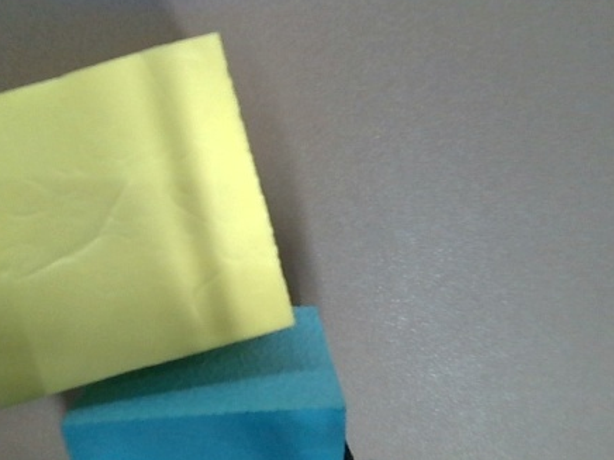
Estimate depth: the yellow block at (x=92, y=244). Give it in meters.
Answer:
0.100 m.
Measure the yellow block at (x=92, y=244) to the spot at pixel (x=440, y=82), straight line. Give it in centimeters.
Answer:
11.4 cm.
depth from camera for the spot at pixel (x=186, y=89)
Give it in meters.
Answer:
0.097 m.
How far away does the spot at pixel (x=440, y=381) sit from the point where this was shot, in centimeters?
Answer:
18.8 cm.
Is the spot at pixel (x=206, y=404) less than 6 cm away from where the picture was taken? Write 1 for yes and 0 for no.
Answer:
0
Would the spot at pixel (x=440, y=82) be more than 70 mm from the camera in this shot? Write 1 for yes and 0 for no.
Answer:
1
